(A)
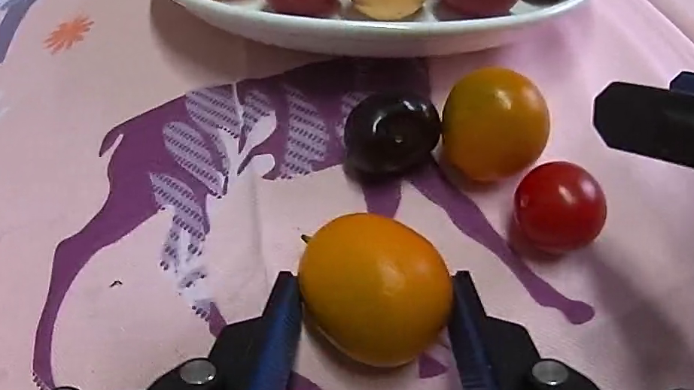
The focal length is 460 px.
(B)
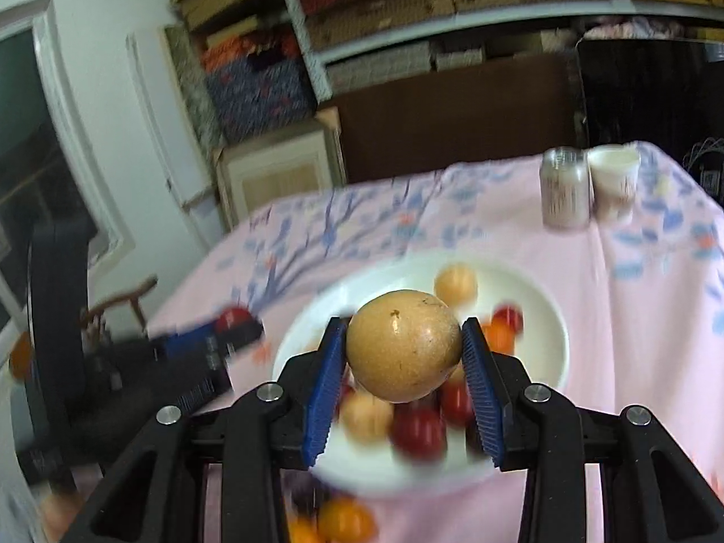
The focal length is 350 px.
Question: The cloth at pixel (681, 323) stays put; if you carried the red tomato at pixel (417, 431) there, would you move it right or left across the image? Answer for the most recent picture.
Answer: Right

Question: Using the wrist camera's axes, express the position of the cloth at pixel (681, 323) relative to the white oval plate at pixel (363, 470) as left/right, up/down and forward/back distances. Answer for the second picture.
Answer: Right: 27.3 cm / up: 9.1 cm / forward: 1.9 cm

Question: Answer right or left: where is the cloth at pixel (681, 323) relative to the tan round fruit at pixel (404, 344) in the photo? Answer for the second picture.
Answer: Right

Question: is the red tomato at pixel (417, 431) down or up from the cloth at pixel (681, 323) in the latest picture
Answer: Down

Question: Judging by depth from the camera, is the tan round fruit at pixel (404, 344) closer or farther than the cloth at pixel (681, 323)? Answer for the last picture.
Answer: Closer

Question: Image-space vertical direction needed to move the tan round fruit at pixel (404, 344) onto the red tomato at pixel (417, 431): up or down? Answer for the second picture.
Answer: Down

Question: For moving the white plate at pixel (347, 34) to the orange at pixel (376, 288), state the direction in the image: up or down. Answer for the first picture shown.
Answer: Down

